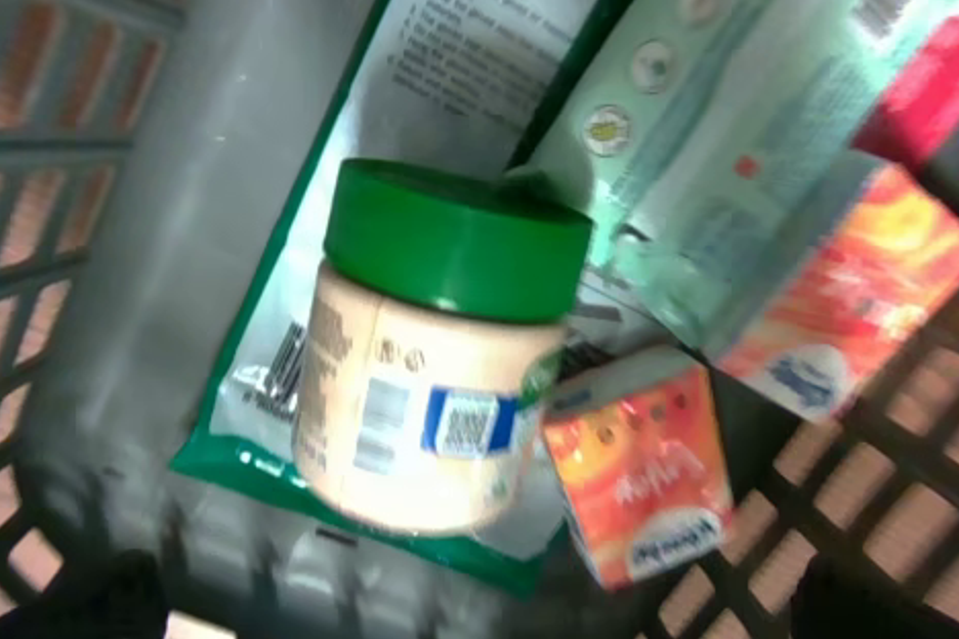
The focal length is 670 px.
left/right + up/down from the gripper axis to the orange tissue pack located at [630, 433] right: 4.8 cm, down: 3.9 cm
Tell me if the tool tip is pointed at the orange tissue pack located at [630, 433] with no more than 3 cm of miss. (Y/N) N
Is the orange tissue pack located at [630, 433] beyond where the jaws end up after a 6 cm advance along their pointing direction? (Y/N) Y
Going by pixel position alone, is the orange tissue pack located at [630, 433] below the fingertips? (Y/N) N
